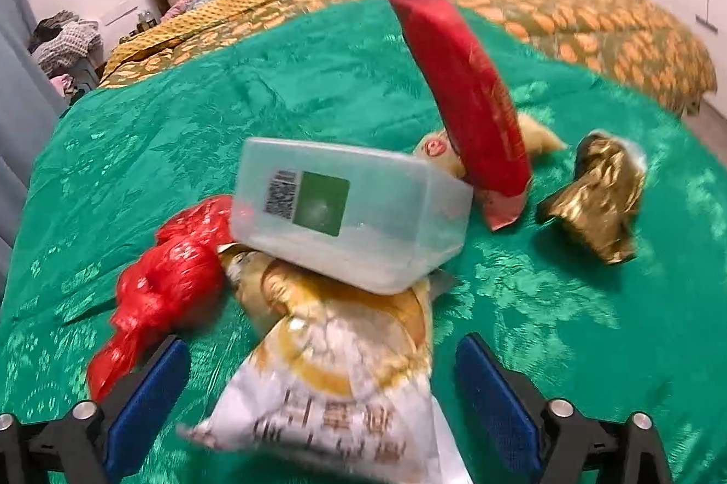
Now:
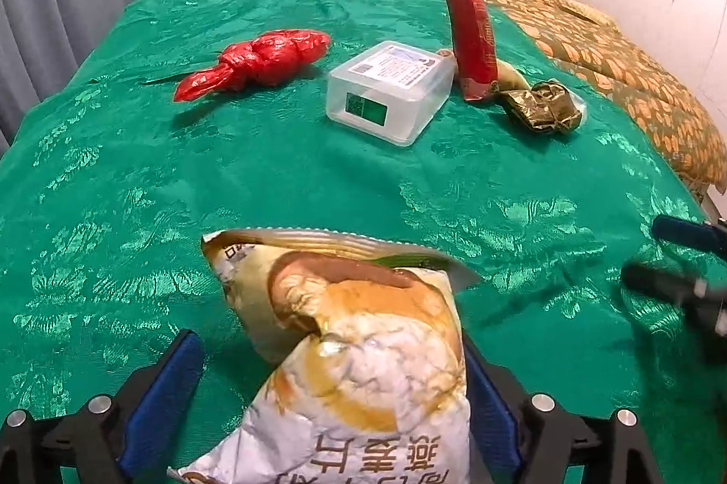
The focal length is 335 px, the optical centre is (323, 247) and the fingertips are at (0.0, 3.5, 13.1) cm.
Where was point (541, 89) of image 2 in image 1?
[594, 164]
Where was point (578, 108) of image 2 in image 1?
[640, 167]
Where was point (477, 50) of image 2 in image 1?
[495, 141]
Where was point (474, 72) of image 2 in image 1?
[498, 180]
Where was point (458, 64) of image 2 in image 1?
[465, 169]
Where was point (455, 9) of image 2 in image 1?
[437, 70]
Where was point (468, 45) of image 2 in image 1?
[478, 134]
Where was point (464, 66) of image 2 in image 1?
[478, 172]
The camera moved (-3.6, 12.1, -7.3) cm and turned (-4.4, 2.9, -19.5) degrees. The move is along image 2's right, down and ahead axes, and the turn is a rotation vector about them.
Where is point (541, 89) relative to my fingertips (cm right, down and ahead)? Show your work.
In image 1: (594, 164)
Lens distortion: too large to triangulate
Estimated depth ≈ 20.4 cm
Right of the camera ≈ 17.5 cm
Down from the camera ≈ -12.6 cm
From the fingertips = (right, down, depth) - fingertips = (17.5, -12.6, 20.4) - (0.0, 3.5, 13.1) = (17.5, -16.1, 7.3) cm
Between the fingers? no
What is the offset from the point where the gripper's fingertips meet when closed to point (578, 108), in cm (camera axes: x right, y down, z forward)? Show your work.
In image 1: (640, 167)
Lens distortion: too large to triangulate
Estimated depth ≈ 19.7 cm
Right of the camera ≈ 20.9 cm
Down from the camera ≈ -11.4 cm
From the fingertips = (right, down, depth) - fingertips = (20.9, -11.4, 19.7) - (0.0, 3.5, 13.1) = (20.9, -14.9, 6.6) cm
Between the fingers? no
